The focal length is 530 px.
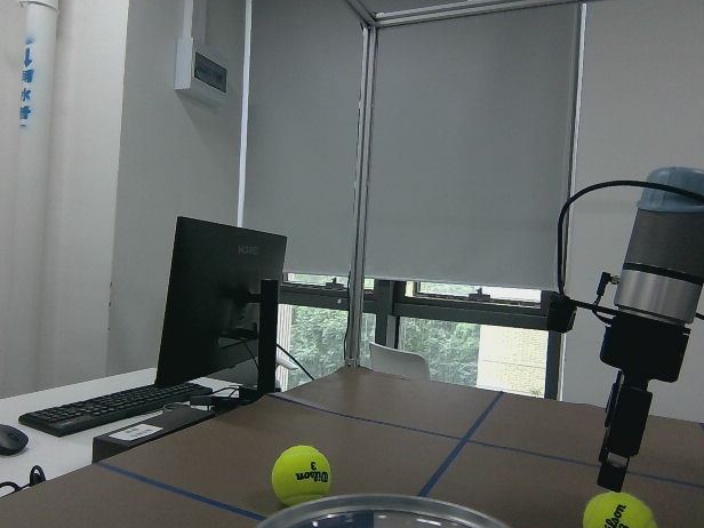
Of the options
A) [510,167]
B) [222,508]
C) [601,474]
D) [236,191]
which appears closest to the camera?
[601,474]

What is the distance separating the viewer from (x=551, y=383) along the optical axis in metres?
2.425

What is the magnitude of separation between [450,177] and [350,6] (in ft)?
4.566

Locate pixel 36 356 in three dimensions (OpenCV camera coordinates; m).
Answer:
(-1.367, 0.398, 2.277)

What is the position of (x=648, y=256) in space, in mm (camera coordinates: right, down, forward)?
(296, -7, 531)

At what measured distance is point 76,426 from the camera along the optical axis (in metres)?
1.068

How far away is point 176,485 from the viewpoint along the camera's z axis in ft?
2.101

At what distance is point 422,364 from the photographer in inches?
79.98

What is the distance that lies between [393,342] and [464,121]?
1.185 metres

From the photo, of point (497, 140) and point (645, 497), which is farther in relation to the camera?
point (497, 140)

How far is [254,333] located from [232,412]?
316 millimetres

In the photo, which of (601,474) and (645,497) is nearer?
(601,474)

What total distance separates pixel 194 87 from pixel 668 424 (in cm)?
225.6

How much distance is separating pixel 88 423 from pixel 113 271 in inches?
47.45

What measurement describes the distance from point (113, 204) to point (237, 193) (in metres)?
0.849

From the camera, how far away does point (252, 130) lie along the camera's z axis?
293.1 centimetres

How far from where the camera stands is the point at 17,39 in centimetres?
226.3

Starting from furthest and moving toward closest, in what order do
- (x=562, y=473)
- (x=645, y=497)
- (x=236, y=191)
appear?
(x=236, y=191) > (x=562, y=473) > (x=645, y=497)

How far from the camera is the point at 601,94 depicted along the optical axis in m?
2.225

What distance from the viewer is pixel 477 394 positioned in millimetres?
1184

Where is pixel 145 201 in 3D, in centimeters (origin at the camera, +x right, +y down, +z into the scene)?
(-89.9, -27.2, 230.5)

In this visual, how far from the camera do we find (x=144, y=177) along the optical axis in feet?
7.535
